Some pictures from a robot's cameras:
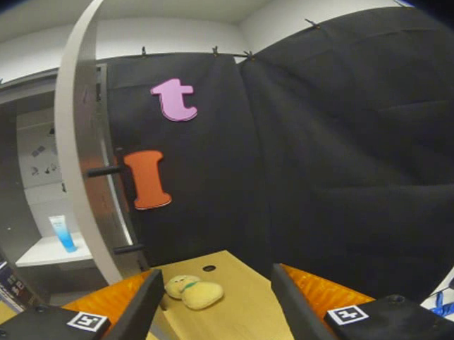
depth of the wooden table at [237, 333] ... 48.8 centimetres
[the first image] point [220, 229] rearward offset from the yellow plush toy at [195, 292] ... 49.8 centimetres
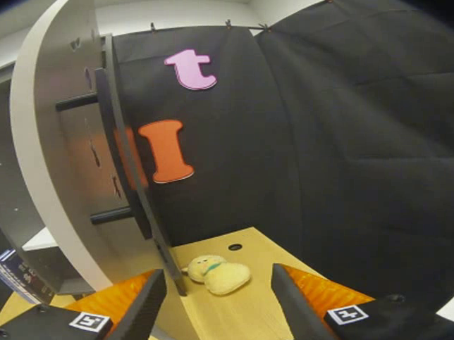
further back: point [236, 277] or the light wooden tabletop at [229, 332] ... point [236, 277]
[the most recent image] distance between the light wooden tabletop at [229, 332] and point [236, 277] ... 19.7 centimetres
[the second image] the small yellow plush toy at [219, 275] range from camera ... 61.0 centimetres
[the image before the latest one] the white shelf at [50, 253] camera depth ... 48.2 centimetres
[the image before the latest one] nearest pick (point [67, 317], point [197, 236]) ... point [67, 317]
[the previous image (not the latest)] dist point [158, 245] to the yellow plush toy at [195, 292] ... 45.2 centimetres
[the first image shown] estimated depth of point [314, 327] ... 6.7 centimetres
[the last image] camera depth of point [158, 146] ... 93.2 centimetres
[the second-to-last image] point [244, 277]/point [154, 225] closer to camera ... point [244, 277]
